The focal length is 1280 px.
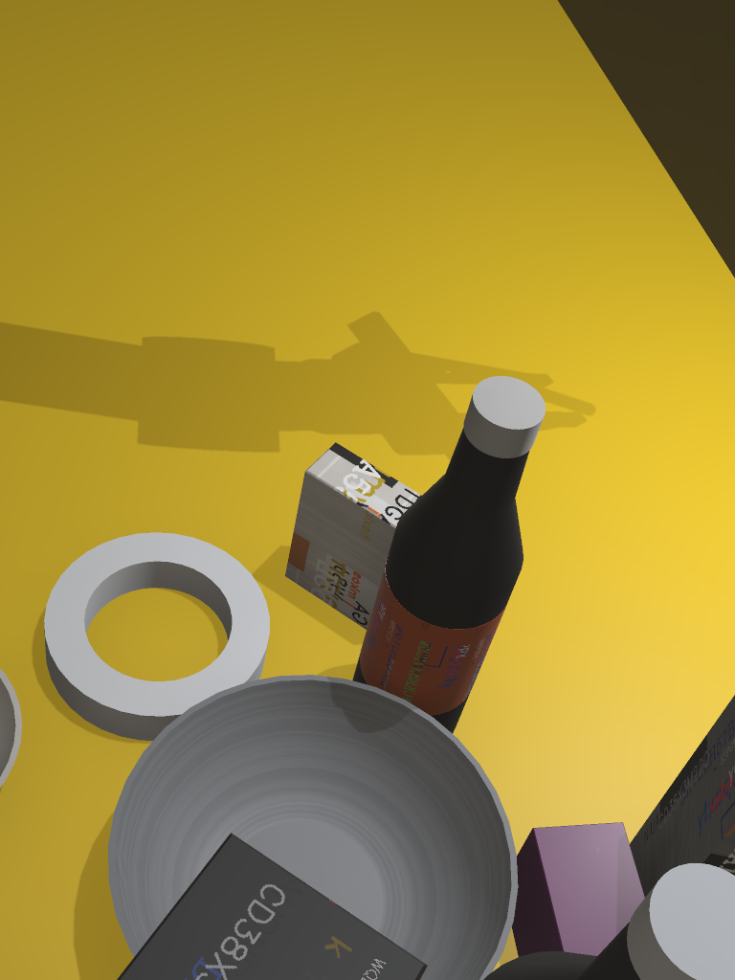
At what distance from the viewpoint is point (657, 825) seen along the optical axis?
61.0cm

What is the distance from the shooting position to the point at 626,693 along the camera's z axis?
713 millimetres

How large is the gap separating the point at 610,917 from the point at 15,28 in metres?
0.848

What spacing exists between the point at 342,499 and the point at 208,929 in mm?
379

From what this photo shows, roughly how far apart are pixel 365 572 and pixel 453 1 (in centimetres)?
72.9

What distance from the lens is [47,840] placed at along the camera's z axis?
60.2cm

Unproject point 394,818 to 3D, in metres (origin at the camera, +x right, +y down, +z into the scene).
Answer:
(0.013, 0.161, 0.626)

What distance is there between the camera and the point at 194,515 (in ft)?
2.446

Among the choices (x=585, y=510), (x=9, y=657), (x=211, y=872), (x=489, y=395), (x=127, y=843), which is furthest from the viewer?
(x=585, y=510)

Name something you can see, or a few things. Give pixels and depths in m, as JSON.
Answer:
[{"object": "bowl", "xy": [324, 815], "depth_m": 0.629}, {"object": "bottle", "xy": [455, 560], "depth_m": 0.552}]

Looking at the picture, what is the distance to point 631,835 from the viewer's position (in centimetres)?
65.5

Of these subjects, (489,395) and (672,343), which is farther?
(672,343)

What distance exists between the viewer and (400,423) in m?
0.823

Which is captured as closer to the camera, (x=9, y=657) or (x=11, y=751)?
(x=11, y=751)

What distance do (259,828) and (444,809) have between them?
90 millimetres

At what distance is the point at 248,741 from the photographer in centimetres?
62.3

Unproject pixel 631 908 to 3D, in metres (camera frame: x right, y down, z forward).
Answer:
(0.116, 0.185, 0.564)

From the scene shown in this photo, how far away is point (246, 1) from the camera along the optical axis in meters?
1.140
